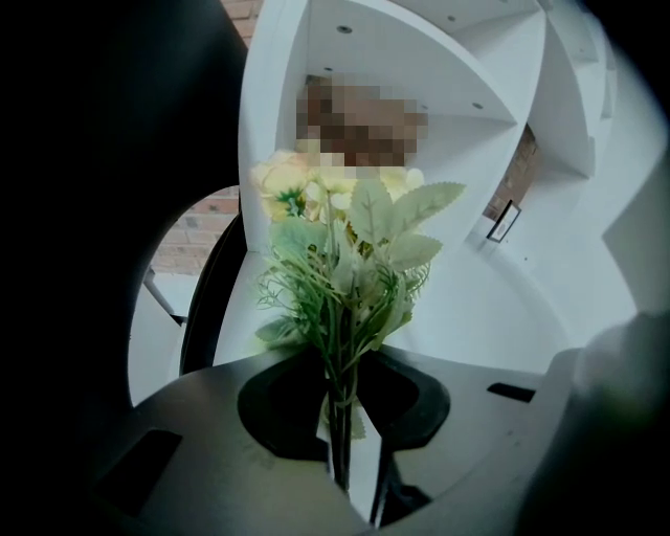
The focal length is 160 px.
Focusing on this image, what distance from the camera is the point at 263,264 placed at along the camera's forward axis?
14.8 centimetres

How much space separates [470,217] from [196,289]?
364 millimetres

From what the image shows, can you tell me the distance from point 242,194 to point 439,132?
0.237m

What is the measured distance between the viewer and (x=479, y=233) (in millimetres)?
522

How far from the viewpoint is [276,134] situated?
9.1cm

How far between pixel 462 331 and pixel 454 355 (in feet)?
0.124

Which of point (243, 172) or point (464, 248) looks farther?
point (464, 248)

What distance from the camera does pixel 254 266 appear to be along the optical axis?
0.146 meters

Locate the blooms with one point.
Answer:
(345,225)

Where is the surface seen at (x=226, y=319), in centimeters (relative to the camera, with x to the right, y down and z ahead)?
(-8.6, 4.2, 10.4)

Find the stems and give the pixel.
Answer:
(340, 441)

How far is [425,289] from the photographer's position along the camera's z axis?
0.584 ft

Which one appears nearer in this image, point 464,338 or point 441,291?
point 464,338

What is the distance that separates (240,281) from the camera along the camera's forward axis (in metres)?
0.132

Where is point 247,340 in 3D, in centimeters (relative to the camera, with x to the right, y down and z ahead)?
(-6.5, 5.3, 9.8)

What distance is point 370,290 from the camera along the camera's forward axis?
0.088 meters

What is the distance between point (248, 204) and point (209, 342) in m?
0.124

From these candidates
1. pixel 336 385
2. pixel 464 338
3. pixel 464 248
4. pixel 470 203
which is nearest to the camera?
pixel 336 385

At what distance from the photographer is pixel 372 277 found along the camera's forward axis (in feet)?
0.292
